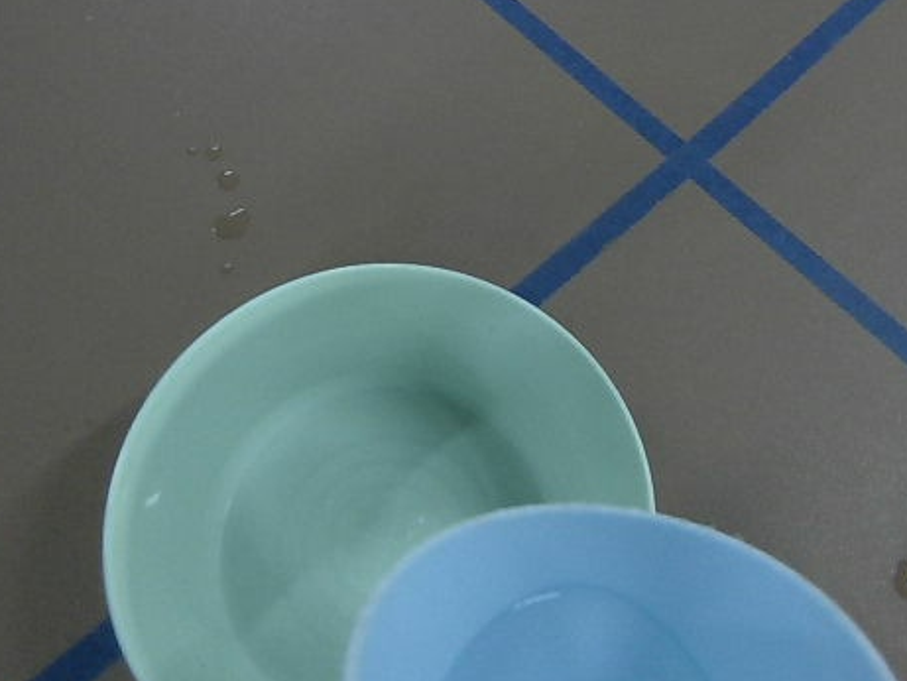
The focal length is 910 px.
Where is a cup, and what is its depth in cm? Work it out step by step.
Pixel: (549, 632)
Opposite edges: (357, 633), (860, 633)
Span in pixels = 860 - 357 = 503 px
True span: about 8.3 cm
Distance = focal length * true span / span in pixels = 910 * 8.3 / 503 = 15.0 cm
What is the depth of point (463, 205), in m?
0.29
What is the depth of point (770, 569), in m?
0.15
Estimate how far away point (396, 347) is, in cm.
24.2
